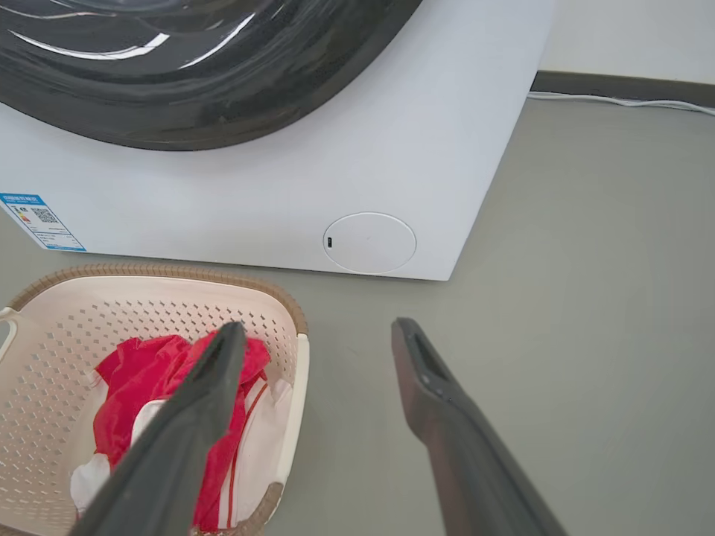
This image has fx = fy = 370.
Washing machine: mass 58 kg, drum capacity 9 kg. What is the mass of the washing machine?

58 kg

I want to know how far the spot at pixel x=132, y=307 is from the camera. Use metres.

0.408 metres.

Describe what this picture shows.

A dark two-fingered gripper reaches over a grey floor beside a basket of red and white clothing, in front of a white machine with a round dark door.

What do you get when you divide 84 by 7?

Dividing 84 by 7 gives 12.

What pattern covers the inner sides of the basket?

Rows of small holes

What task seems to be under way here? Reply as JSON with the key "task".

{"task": "handling laundry from a basket in front of a washing machine"}

What distance separates the laundry basket at x=58, y=351 from the camera? Use metres.

0.373 metres.

Is the spot at pixel x=561, y=150 or the spot at pixel x=168, y=290 the nearer one?

The spot at pixel x=168, y=290.

